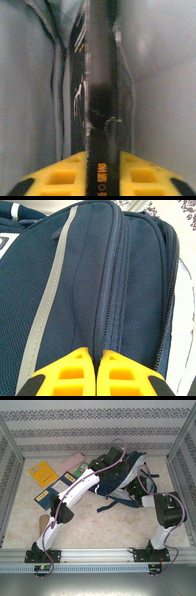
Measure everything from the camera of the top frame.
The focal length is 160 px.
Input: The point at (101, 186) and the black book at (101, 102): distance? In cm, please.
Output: 3.3 cm
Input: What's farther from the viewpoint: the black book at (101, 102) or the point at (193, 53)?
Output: the point at (193, 53)
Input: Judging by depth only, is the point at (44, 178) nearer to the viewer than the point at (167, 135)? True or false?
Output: true
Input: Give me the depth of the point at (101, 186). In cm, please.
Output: 6.2 cm
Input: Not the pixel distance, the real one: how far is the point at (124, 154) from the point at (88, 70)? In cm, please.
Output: 4.8 cm
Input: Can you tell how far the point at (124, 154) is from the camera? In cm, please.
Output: 8.3 cm
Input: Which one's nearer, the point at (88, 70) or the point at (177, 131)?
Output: the point at (88, 70)
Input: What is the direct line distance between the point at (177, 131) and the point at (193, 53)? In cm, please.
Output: 6.1 cm
